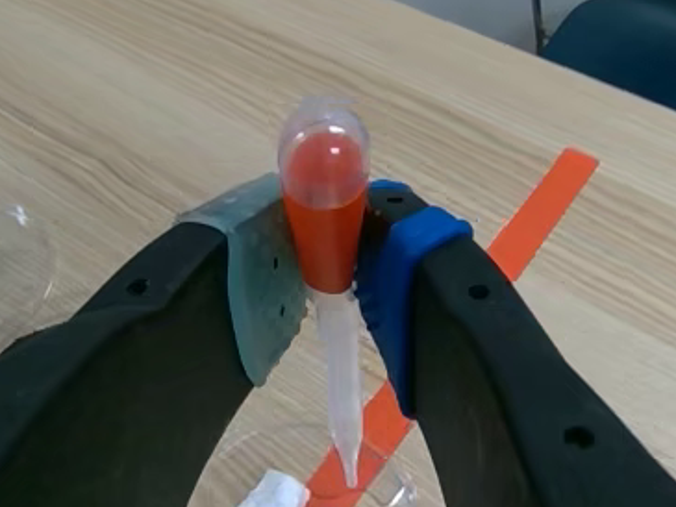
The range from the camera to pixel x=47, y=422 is 2.7 in.
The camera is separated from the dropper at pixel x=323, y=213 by 4.0 in.
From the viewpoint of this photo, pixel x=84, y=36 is 18.3 in away.
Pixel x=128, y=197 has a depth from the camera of 14.8 in.
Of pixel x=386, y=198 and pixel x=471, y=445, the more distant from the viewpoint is pixel x=386, y=198.
